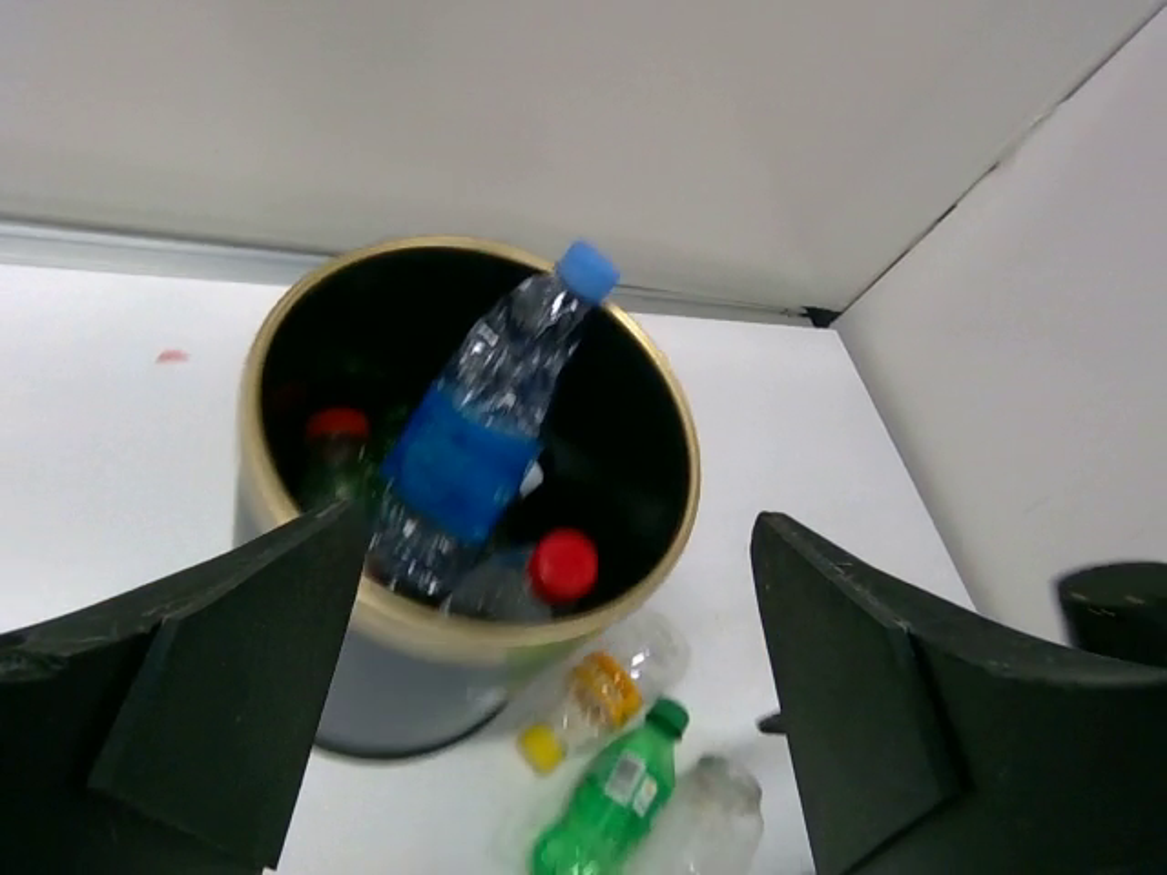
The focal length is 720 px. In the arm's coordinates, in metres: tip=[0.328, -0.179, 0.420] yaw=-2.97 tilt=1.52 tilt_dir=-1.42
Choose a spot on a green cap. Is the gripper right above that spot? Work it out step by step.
Green cap: at (670, 715)
Spot straight below the gripper: (306, 815)
Gap right in the image ≈ 0.242 m
Gap up in the image ≈ 0.081 m
Image right, in the arm's axes = (cos(yaw), sin(yaw)) = (cos(-2.97), sin(-2.97)) = (-0.985, -0.171)
Image up, in the arm's axes = (-sin(yaw), cos(yaw)) = (0.171, -0.985)
Move = gap right × image right + gap up × image up = 0.242 × (-0.985, -0.171) + 0.081 × (0.171, -0.985) = (-0.225, -0.121) m
Target = tip + move = (0.328, -0.179) + (-0.225, -0.121) = (0.103, -0.300) m
Length of the move = √((-0.225)² + (-0.121)²) = 0.255 m
Lined up (within 0.02 m)? 0.255 ≥ 0.02, so no
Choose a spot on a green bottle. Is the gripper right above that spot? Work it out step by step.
Green bottle: at (629, 782)
Spot straight below the gripper: (306, 815)
Gap right in the image ≈ 0.197 m
Gap up in the image ≈ 0.027 m
Image right, in the arm's axes = (cos(yaw), sin(yaw)) = (cos(-2.97), sin(-2.97)) = (-0.985, -0.171)
Image up, in the arm's axes = (-sin(yaw), cos(yaw)) = (0.171, -0.985)
Move = gap right × image right + gap up × image up = 0.197 × (-0.985, -0.171) + 0.027 × (0.171, -0.985) = (-0.189, -0.060) m
Target = tip + move = (0.328, -0.179) + (-0.189, -0.060) = (0.139, -0.239) m
Length of the move = √((-0.189)² + (-0.060)²) = 0.198 m
Lined up (within 0.02 m)? 0.198 ≥ 0.02, so no
